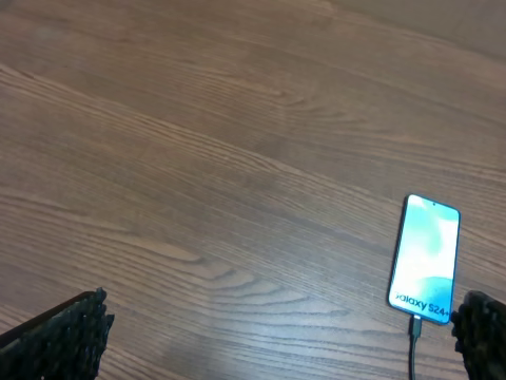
> From this photo, how wide is the phone? Reply in plain English.
Edge to edge, the phone spans 7.8 centimeters.
> What is the depth value of the phone? Reply in plain English.
In camera coordinates, the phone has a depth of 42.3 centimeters.
